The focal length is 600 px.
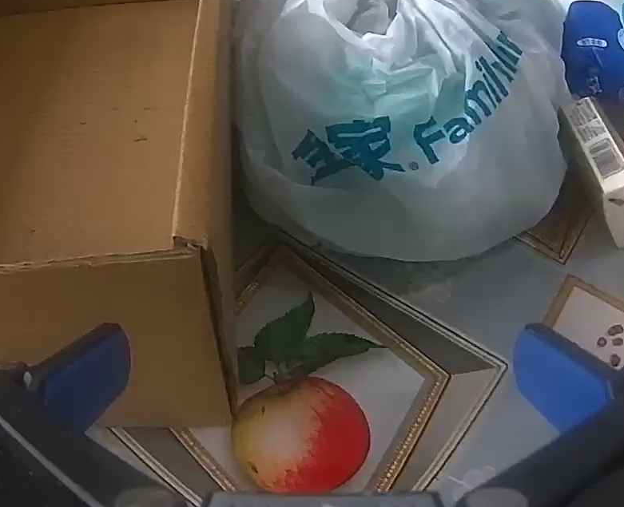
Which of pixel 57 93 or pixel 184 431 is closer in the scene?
pixel 184 431

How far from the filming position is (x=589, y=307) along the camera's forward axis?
285 mm

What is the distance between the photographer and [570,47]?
33.4cm

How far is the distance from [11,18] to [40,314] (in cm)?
41.6

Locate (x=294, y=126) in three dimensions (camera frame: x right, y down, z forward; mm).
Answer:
(-8, -57, 266)

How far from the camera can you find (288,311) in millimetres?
284

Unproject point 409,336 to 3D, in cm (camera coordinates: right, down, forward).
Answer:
(4.5, 3.9, 27.6)

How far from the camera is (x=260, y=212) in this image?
0.989ft

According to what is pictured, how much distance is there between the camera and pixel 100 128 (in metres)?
0.375

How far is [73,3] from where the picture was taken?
473mm

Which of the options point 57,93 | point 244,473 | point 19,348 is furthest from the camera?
point 57,93

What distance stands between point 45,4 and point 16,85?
0.115 meters

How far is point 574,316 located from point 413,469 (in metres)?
0.116

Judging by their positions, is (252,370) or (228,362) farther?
(252,370)

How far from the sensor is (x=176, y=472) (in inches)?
9.24

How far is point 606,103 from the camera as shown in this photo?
0.337 m

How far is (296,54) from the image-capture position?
0.261 meters

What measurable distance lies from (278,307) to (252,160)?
7.1 centimetres

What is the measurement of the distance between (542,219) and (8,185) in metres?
0.315

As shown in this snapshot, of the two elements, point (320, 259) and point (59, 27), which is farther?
point (59, 27)

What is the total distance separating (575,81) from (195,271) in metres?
0.282

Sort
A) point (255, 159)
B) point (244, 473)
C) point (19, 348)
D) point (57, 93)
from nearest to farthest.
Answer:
point (19, 348) → point (244, 473) → point (255, 159) → point (57, 93)

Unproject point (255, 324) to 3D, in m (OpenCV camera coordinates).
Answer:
(-0.027, 0.034, 0.280)
